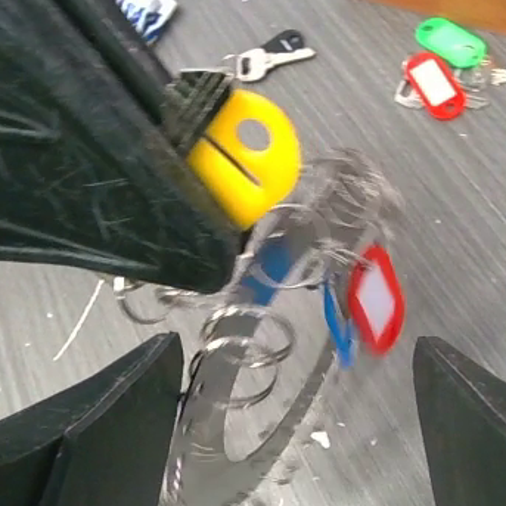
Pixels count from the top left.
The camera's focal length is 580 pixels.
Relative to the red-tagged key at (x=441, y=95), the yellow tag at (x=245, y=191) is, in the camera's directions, 3.5 in to the left, 3.6 in down and 9.4 in back.
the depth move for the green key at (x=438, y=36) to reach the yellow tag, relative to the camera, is closer
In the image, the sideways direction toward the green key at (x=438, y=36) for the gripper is right.
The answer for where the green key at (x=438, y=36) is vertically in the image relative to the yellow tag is up.
